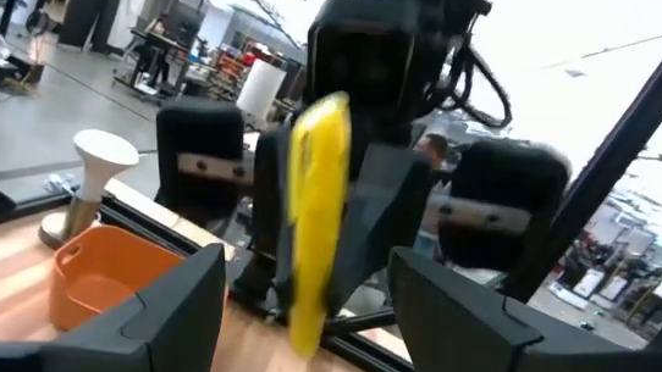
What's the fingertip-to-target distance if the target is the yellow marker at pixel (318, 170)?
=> 2.7cm
